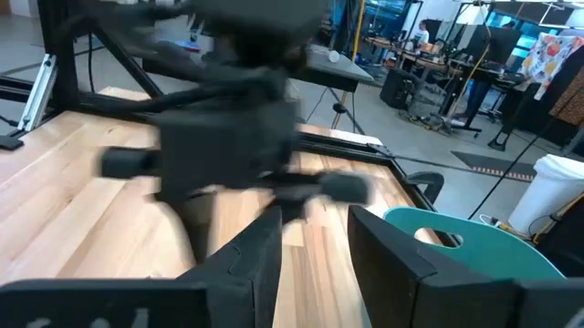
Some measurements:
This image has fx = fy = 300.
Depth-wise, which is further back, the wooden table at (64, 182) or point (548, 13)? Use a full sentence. Out of the wooden table at (64, 182) and point (548, 13), the one further from the camera is point (548, 13).
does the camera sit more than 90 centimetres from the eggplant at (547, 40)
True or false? I can't spot any eggplant.
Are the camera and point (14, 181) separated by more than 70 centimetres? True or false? False.
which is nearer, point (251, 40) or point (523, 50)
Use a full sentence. Of the two, point (251, 40) and point (523, 50), the one nearest the camera is point (251, 40).
